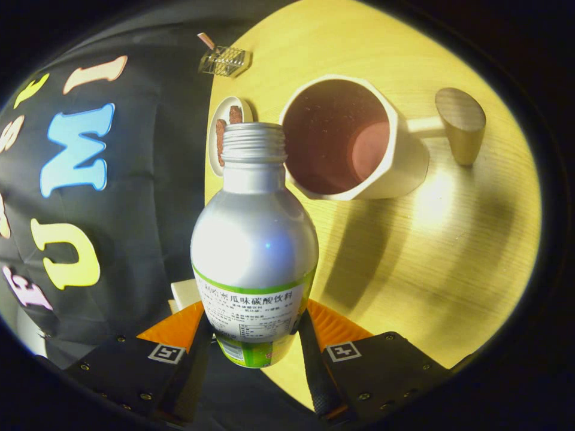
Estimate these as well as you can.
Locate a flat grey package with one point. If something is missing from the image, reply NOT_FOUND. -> NOT_FOUND
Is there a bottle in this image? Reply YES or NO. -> YES.
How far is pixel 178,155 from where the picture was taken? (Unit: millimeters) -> It's 573 millimeters away.
